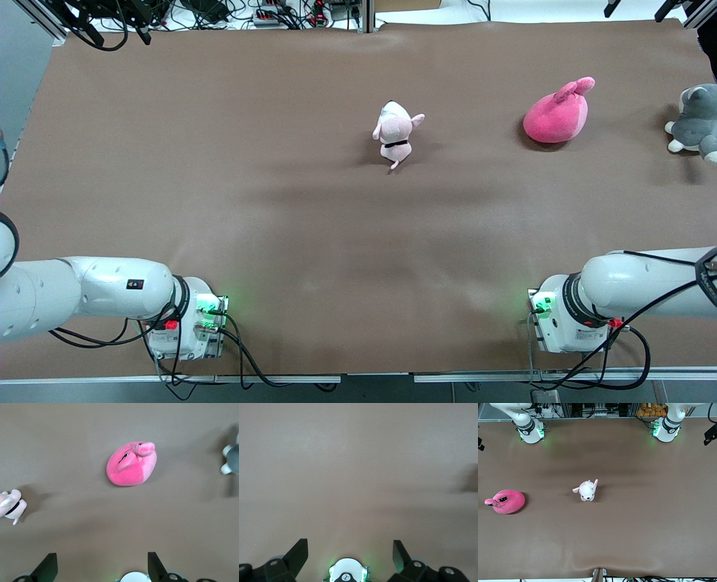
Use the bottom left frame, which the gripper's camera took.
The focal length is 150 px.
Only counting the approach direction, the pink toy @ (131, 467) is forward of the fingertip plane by 34.9 centimeters.
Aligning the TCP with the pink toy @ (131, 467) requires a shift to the right.
